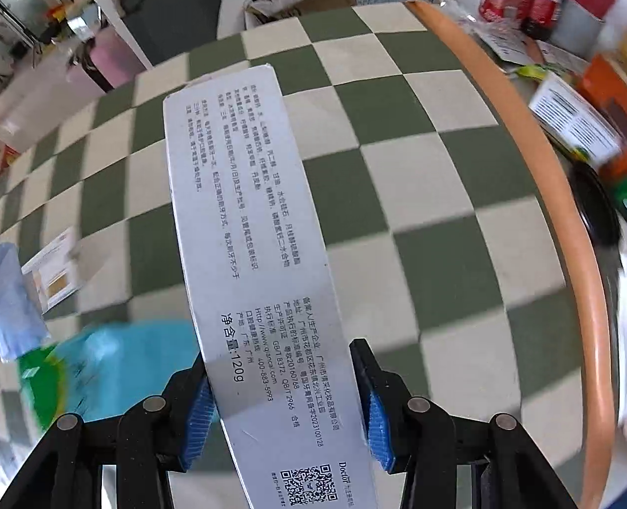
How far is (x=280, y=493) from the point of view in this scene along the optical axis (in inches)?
3.45

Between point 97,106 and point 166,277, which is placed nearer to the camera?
point 166,277

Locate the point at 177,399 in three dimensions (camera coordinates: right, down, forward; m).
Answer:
(-0.039, 0.042, 0.076)

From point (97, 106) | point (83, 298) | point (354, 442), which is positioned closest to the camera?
point (354, 442)

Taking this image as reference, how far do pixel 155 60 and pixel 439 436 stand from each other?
119.3 centimetres

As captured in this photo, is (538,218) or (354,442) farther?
(538,218)

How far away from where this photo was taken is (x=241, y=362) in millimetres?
94

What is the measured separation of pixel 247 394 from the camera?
0.09m

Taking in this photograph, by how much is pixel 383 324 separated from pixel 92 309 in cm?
26.6

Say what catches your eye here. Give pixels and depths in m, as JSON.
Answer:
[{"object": "long toothpaste box", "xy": [248, 228], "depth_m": 0.099}]

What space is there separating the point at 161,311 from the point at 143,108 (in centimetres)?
25.1

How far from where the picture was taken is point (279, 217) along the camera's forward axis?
100 millimetres

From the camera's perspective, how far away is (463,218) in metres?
0.23

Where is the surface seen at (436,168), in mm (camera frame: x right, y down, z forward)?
(106, -74, 241)

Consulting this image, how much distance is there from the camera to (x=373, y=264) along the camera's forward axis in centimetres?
22.6

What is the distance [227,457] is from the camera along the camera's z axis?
19.7 centimetres

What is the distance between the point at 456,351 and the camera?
20.3cm

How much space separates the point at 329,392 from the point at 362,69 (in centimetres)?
30.7
